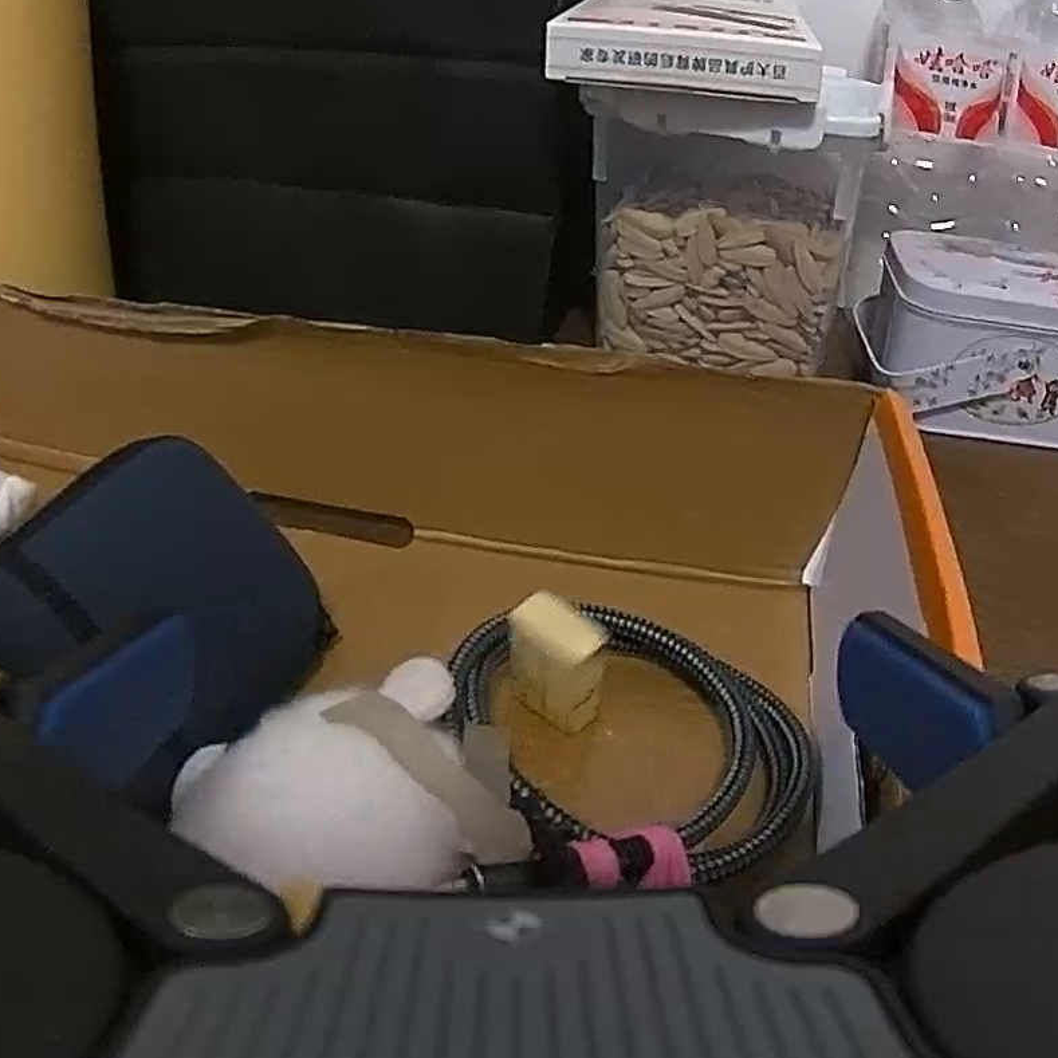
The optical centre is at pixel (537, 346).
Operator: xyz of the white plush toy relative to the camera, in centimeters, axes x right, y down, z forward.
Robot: (-3.2, 6.9, 15.9)
